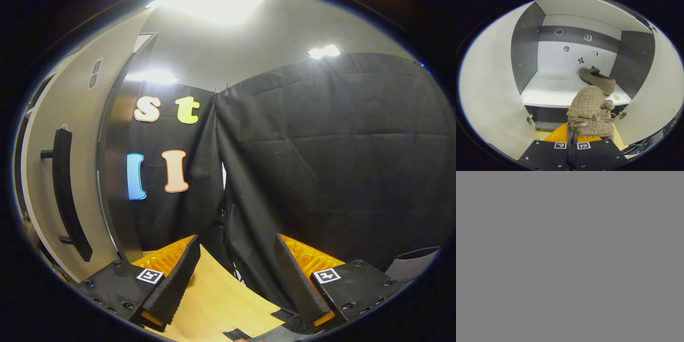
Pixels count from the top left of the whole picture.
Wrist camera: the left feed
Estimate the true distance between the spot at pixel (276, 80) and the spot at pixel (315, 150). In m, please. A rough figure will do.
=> approximately 0.55 m
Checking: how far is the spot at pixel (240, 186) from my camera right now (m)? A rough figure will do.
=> approximately 0.83 m
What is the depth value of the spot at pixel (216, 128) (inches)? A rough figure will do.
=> approximately 42 in
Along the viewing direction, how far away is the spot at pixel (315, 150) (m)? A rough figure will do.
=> approximately 0.54 m
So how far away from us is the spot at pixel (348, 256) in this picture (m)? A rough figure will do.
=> approximately 0.39 m
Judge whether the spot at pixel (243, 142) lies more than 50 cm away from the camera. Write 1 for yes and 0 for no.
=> 1
